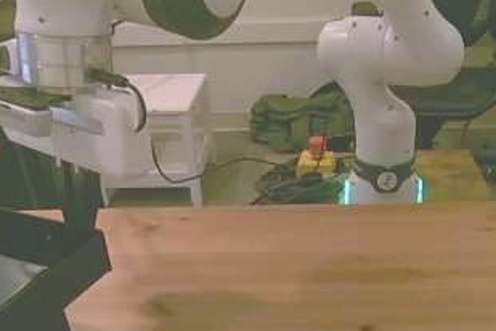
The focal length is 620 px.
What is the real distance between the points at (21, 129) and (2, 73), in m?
0.06
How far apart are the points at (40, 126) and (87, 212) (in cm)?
9.8
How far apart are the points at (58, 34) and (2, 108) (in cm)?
14.2
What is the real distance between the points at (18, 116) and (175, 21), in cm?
21.1
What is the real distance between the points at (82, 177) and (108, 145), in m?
0.07
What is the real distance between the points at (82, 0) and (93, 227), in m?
0.23
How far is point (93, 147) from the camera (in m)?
0.60
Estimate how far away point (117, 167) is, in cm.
58.5
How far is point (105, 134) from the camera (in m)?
0.58
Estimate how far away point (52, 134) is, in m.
0.63
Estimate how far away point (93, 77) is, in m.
0.58
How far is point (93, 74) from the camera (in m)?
0.58
